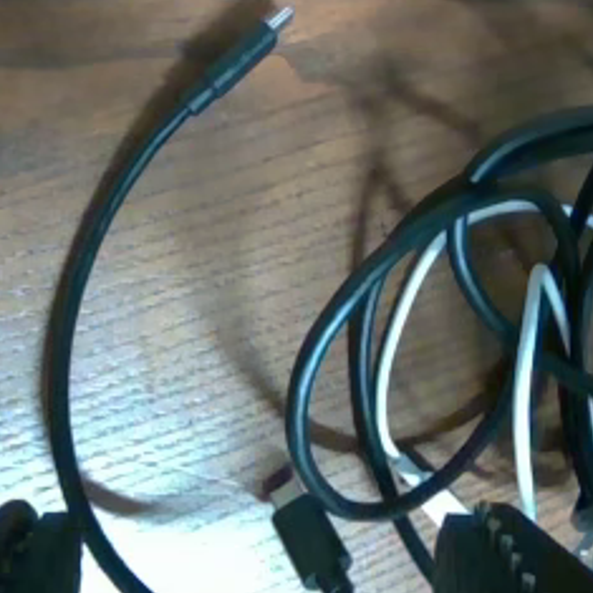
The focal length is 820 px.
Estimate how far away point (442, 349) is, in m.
0.22
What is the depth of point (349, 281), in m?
0.18
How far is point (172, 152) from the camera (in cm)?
18.5
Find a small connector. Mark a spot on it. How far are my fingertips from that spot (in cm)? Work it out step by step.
Where the fingertips would meet: at (252, 551), depth: about 9.5 cm
Small connector: at (309, 533), depth: about 19.8 cm
Forward = object depth - fingertip depth = 19.8 - 9.5 = 10.3 cm
Right of the fingertips: about 1.3 cm
Down from the fingertips: about 3.2 cm
Distance = sqrt(forward^2 + right^2 + down^2) = sqrt(10.3^2 + 1.3^2 + 3.2^2) = 10.9 cm
